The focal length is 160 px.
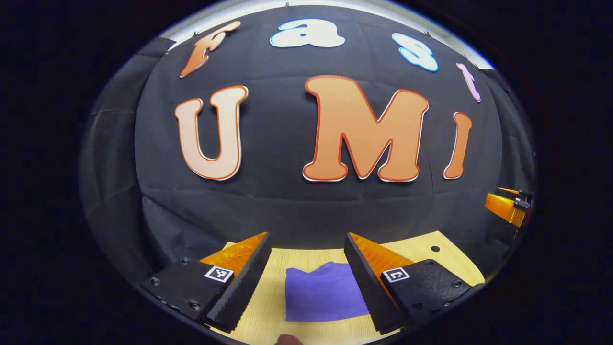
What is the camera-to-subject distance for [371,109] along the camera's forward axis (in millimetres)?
340

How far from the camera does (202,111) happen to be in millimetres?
342

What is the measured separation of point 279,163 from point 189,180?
34.0cm

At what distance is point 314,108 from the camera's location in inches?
13.80

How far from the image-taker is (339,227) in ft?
1.65

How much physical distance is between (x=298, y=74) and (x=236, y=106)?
0.19 metres

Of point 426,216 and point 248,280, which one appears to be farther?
point 426,216

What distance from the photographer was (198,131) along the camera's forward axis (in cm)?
36.4

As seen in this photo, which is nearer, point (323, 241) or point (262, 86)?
point (262, 86)

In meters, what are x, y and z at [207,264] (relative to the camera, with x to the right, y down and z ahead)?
(-0.061, 0.062, 0.065)

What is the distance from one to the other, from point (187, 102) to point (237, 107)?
205 millimetres

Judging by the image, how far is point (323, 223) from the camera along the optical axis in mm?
489

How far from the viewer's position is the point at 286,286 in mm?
359

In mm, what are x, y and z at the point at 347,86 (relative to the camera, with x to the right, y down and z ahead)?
(103, -256, 314)

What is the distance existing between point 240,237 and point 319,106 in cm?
58.2

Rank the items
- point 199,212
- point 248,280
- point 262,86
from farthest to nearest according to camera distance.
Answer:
point 199,212 > point 262,86 > point 248,280

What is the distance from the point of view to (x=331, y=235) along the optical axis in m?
0.52
